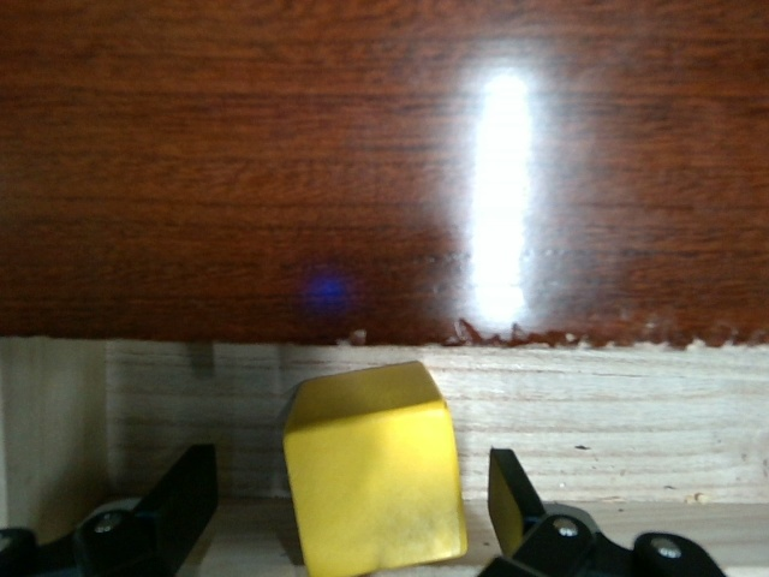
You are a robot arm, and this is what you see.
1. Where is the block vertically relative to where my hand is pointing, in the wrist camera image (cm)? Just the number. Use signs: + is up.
+1.9
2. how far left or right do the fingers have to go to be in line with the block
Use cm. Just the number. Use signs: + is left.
-0.5
